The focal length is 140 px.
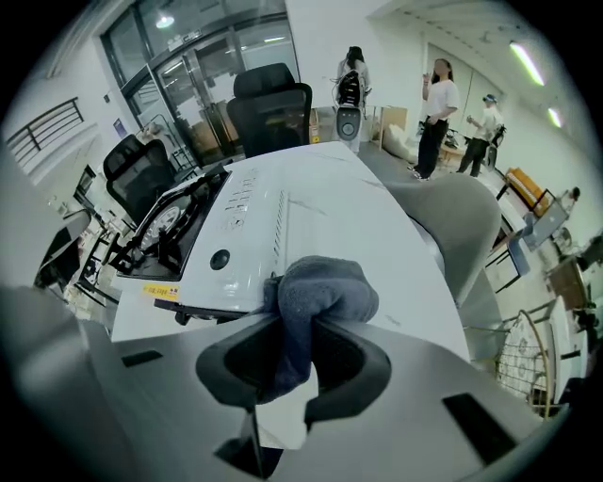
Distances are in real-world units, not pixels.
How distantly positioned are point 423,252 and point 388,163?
2.39 m

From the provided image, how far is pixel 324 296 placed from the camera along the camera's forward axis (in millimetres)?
97

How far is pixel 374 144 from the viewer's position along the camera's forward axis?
219.9 cm

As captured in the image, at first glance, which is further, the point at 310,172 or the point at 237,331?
the point at 310,172

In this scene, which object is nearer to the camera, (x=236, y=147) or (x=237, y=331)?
(x=237, y=331)

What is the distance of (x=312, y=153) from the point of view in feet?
1.33

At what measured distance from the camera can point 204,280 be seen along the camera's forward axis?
0.386 feet

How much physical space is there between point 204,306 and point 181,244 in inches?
3.82

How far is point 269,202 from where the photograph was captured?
0.17 m

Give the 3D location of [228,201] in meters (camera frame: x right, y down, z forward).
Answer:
(-0.092, -0.057, 0.174)

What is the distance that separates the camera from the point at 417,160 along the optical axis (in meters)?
1.89

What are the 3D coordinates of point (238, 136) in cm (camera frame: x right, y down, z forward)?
(-37.5, -69.5, 74.0)

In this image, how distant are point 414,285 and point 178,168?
434.9 cm

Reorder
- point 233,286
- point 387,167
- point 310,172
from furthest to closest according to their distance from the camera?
point 387,167 → point 310,172 → point 233,286

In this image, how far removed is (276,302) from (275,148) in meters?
0.99

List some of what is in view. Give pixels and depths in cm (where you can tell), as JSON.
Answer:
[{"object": "dark grey-blue cloth", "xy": [322, 290]}, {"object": "knob", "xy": [220, 258], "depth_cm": 12.7}]

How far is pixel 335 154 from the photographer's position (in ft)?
1.26

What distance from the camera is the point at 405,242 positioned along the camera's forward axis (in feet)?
0.64
